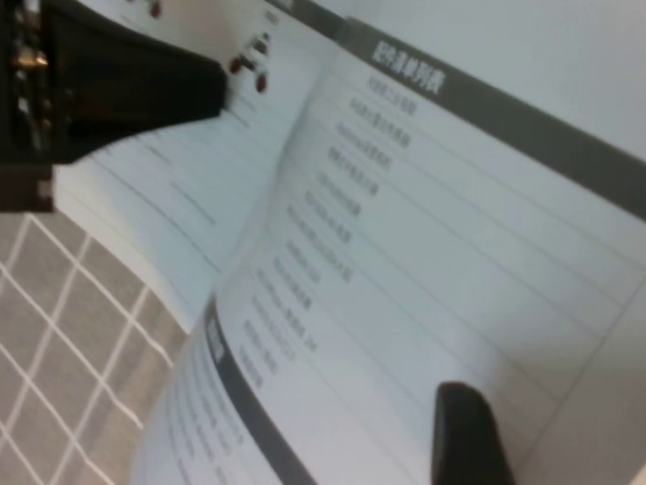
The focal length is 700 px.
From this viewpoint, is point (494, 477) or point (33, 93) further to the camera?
point (33, 93)

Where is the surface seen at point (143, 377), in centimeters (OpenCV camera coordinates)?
(-8.8, 6.6, 34.5)

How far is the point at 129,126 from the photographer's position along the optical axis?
0.27m

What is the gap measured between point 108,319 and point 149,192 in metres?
0.08

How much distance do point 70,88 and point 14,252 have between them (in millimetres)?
180

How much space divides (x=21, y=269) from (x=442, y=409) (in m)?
0.35

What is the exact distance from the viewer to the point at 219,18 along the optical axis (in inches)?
11.53

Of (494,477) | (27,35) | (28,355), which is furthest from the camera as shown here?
(28,355)

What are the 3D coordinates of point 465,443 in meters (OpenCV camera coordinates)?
(0.019, 0.027, 0.094)

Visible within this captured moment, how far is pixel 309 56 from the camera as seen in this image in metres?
0.26

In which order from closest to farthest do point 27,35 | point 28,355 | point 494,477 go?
1. point 494,477
2. point 27,35
3. point 28,355

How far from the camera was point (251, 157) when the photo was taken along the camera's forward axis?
0.28 meters

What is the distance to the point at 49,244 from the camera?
0.38m

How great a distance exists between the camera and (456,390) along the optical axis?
11.3cm

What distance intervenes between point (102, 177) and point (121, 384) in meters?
0.10

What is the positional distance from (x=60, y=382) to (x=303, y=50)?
0.24m

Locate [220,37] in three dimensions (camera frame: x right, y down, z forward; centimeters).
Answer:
(-4.3, -8.5, 29.3)

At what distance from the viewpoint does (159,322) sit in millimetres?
334

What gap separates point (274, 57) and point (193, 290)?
10.7 cm

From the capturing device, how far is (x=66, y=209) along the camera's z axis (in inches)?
14.36

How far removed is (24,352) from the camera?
15.99 inches

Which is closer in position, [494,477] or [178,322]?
[494,477]

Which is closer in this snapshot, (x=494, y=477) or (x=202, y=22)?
(x=494, y=477)
